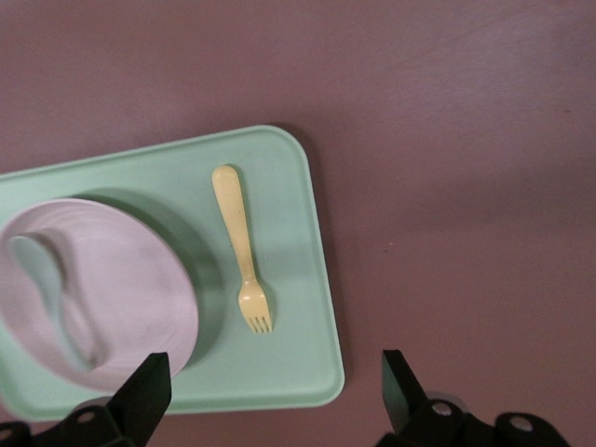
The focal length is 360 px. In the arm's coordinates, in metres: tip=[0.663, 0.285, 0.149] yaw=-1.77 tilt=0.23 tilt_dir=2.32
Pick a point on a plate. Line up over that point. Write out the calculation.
Plate: pixel (128, 293)
Where the gripper would land: (310, 241)
Error right in the picture ~ -0.176 m
Error up in the picture ~ -0.060 m
Picture right, in the arm's axes = (cos(yaw), sin(yaw)) = (cos(-1.77), sin(-1.77)) = (-0.198, -0.980)
Picture up, in the arm's axes = (-sin(yaw), cos(yaw)) = (0.980, -0.198)
Move = error right * picture right + error up * picture up = -0.176 * (-0.198, -0.980) + (-0.060) * (0.980, -0.198) = (-0.024, 0.184) m
Goal = tip + move = (0.663, 0.285) + (-0.024, 0.184) = (0.639, 0.469) m
Length of the move = sqrt((-0.024)**2 + 0.184**2) = 0.186 m
Lined up before the move (within 0.02 m)? 0.186 >= 0.02, so no
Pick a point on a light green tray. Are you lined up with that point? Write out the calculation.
Light green tray: pixel (286, 368)
Where the gripper would land: (310, 241)
Error right in the picture ~ -0.024 m
Error up in the picture ~ -0.134 m
Picture right, in the arm's axes = (cos(yaw), sin(yaw)) = (cos(-1.77), sin(-1.77)) = (-0.198, -0.980)
Picture up, in the arm's axes = (-sin(yaw), cos(yaw)) = (0.980, -0.198)
Move = error right * picture right + error up * picture up = -0.024 * (-0.198, -0.980) + (-0.134) * (0.980, -0.198) = (-0.127, 0.050) m
Goal = tip + move = (0.663, 0.285) + (-0.127, 0.050) = (0.536, 0.335) m
Length of the move = sqrt((-0.127)**2 + 0.050**2) = 0.136 m
Lined up (within 0.02 m)? 0.136 >= 0.02, so no
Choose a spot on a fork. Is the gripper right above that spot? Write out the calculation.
Fork: pixel (226, 183)
Where the gripper would land: (310, 241)
Error right in the picture ~ -0.069 m
Error up in the picture ~ 0.049 m
Picture right, in the arm's axes = (cos(yaw), sin(yaw)) = (cos(-1.77), sin(-1.77)) = (-0.198, -0.980)
Picture up, in the arm's axes = (-sin(yaw), cos(yaw)) = (0.980, -0.198)
Move = error right * picture right + error up * picture up = -0.069 * (-0.198, -0.980) + 0.049 * (0.980, -0.198) = (0.062, 0.058) m
Goal = tip + move = (0.663, 0.285) + (0.062, 0.058) = (0.725, 0.343) m
Length of the move = sqrt(0.062**2 + 0.058**2) = 0.085 m
Lined up (within 0.02 m)? 0.085 >= 0.02, so no
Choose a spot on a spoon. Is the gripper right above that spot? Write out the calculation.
Spoon: pixel (35, 258)
Where the gripper would land: (310, 241)
Error right in the picture ~ -0.255 m
Error up in the picture ~ -0.022 m
Picture right, in the arm's axes = (cos(yaw), sin(yaw)) = (cos(-1.77), sin(-1.77)) = (-0.198, -0.980)
Picture up, in the arm's axes = (-sin(yaw), cos(yaw)) = (0.980, -0.198)
Move = error right * picture right + error up * picture up = -0.255 * (-0.198, -0.980) + (-0.022) * (0.980, -0.198) = (0.029, 0.254) m
Goal = tip + move = (0.663, 0.285) + (0.029, 0.254) = (0.692, 0.539) m
Length of the move = sqrt(0.029**2 + 0.254**2) = 0.256 m
Lined up (within 0.02 m)? 0.256 >= 0.02, so no
